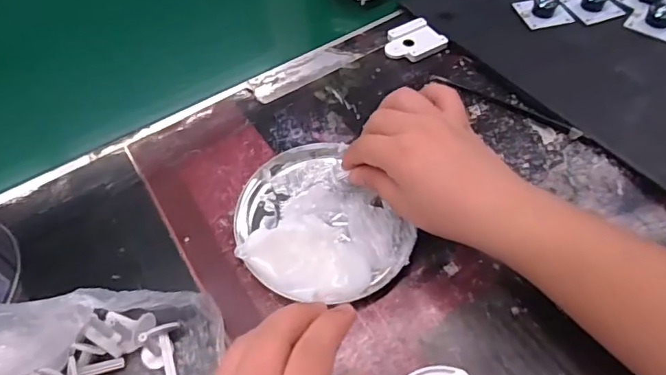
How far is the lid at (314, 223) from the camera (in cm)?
35.9
